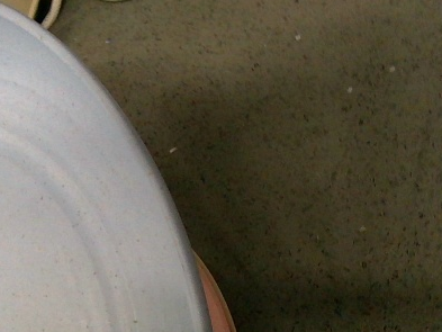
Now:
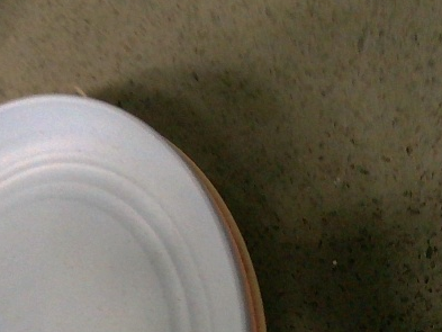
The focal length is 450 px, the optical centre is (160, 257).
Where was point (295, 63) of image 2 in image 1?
[283, 184]
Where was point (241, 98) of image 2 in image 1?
[239, 204]
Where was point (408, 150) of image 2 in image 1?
[363, 265]
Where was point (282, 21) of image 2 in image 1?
[275, 149]
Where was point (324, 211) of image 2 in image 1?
[298, 303]
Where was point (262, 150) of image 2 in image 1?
[253, 248]
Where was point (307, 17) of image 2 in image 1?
[294, 150]
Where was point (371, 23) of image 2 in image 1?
[341, 163]
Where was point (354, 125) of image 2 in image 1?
[325, 240]
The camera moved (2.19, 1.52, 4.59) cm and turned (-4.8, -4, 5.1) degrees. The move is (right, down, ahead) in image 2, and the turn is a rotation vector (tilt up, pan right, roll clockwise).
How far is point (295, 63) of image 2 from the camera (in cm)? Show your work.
Same point in image 1: (283, 184)
Lens distortion: small
With the camera's turn undone = (283, 184) rotated by (4.8, 4, -5.1) degrees = (311, 130)
Shift in y = 130 - 63 = 67 px
Pixels from centre = 130 - 257 = -127 px
Depth = (focal length × move down - pixels from centre × move ahead) / shift = (450 × 1.52 - (-127) × 4.59) / 67 = (684 - (-582.93)) / 67 = 1266.93 / 67 = 18.9 cm
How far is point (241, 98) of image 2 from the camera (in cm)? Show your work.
Same point in image 1: (239, 204)
Lens distortion: small
With the camera's turn undone = (239, 204) rotated by (4.8, 4, -5.1) degrees = (266, 156)
Shift in y = 156 - 98 = 58 px
Pixels from centre = 156 - 257 = -101 px
Depth = (focal length × move down - pixels from centre × move ahead) / shift = (450 × 1.52 - (-101) × 4.59) / 58 = (684 - (-463.59)) / 58 = 1147.59 / 58 = 19.8 cm
